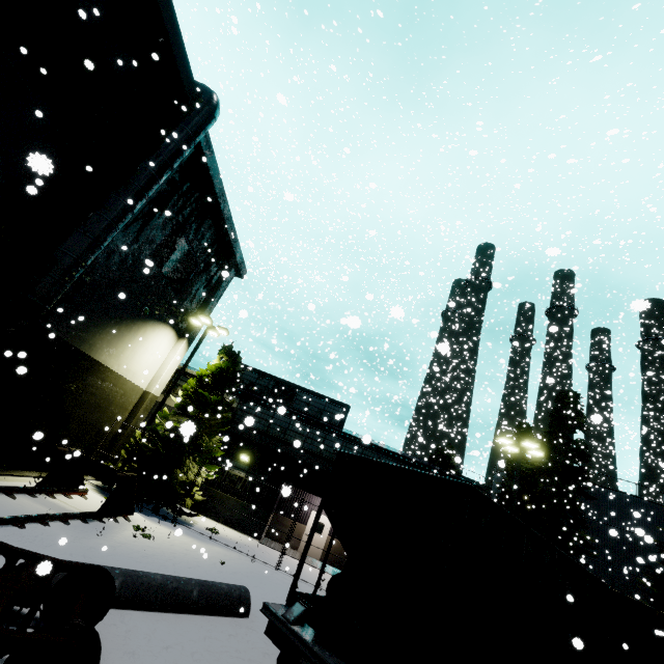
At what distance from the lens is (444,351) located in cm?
380

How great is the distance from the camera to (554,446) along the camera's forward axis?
28.2m

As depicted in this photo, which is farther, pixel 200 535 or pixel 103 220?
pixel 200 535

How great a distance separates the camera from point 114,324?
15492 millimetres

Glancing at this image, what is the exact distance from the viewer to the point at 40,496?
37.3 feet

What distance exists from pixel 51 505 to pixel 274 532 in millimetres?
14177

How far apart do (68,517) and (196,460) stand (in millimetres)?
7306

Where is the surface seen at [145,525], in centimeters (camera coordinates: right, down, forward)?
(-757, 786, 1349)

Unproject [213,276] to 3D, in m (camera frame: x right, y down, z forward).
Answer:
(-8.06, -3.77, 22.53)

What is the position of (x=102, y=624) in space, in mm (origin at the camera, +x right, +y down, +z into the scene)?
(-4380, 5567, 6328)

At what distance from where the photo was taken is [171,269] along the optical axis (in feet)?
60.0

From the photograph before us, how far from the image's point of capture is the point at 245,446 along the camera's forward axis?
866 inches

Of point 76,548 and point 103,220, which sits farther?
point 103,220

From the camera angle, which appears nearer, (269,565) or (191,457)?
(269,565)

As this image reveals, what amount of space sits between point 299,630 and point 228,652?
11.0 feet

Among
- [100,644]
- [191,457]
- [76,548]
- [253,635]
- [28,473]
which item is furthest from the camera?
[191,457]

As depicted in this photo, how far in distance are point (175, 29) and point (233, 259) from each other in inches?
499

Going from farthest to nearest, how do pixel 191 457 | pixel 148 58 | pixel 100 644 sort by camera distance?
pixel 191 457 > pixel 148 58 > pixel 100 644

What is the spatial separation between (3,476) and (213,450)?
8036 mm

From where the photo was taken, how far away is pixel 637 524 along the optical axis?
28312 millimetres

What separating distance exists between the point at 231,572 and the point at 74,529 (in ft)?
18.2

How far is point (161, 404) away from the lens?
60.0 ft

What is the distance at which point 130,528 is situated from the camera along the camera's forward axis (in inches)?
485
